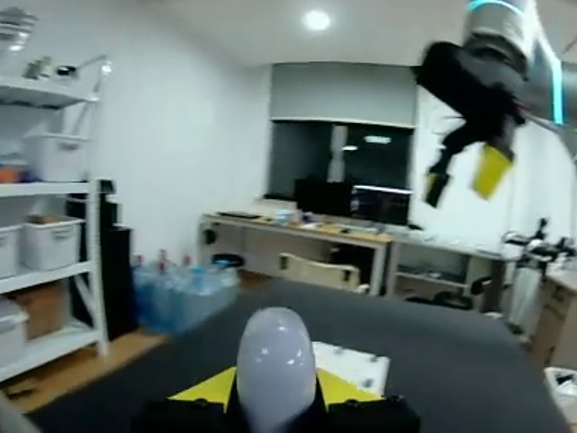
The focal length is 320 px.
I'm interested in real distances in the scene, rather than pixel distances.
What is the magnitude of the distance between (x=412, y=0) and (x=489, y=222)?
205.1 cm

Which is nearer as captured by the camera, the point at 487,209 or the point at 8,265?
the point at 8,265

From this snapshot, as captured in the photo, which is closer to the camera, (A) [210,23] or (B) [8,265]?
(B) [8,265]

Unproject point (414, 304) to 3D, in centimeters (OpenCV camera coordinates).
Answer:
(34.7, 23.3, 79.0)

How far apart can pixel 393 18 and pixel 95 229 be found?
8.115 feet

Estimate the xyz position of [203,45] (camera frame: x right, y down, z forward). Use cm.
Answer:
(-77.9, -164.4, 260.9)

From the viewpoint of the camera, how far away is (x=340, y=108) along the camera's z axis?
3162 millimetres

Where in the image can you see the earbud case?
[276, 372]

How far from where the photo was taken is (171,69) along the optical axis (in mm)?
2314

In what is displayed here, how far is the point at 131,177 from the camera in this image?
2120 millimetres

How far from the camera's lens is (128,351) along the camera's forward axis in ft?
5.206

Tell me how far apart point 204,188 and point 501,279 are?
2870 millimetres

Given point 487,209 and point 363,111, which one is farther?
point 363,111

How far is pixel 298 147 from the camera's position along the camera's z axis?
3402 millimetres

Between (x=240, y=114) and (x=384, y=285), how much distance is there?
91.90 inches

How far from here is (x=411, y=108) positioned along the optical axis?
2.902 meters

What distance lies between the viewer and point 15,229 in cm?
100.4

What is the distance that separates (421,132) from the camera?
285.0cm
